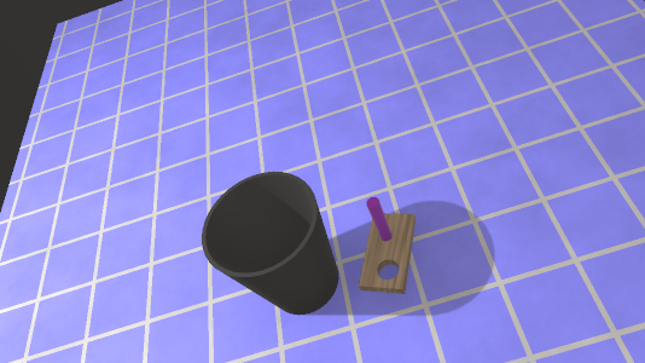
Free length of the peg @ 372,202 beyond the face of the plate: 0.050 m
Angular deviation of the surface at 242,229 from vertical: 8°
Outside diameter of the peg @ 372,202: 0.010 m
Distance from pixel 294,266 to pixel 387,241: 0.106 m
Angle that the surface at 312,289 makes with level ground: 82°
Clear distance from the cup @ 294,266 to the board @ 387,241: 0.020 m
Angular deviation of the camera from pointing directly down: 41°
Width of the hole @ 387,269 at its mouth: 0.018 m
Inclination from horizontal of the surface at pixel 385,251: 0°
